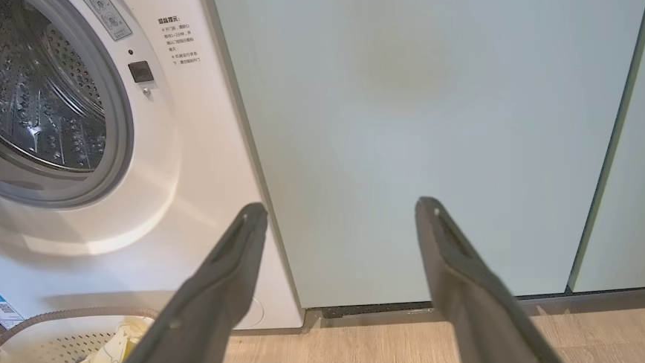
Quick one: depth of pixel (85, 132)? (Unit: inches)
19.0
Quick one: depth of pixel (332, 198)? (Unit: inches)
18.3
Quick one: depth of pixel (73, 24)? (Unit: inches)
14.8
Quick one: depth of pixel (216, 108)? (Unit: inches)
15.8
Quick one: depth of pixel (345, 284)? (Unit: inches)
22.0
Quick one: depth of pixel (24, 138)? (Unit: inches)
20.2
